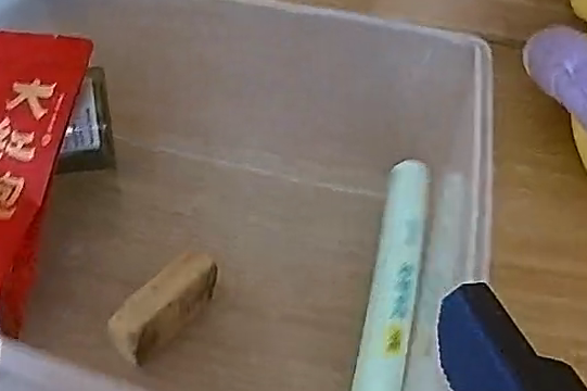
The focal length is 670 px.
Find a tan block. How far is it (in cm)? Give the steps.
Location: (165, 288)
Endpoints: (115, 348), (216, 264)
Size in pixels = √((216 − 115)² + (348 − 264)²) = 131 px
Real size ≈ 4.2 cm
Distance = focal length × real size / size in pixels = 670 × 4.2 / 131 = 21.5 cm
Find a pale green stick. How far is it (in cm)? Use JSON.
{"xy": [391, 291], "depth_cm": 21.5}
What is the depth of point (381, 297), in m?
0.214
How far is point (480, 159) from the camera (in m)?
0.180
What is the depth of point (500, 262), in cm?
24.0
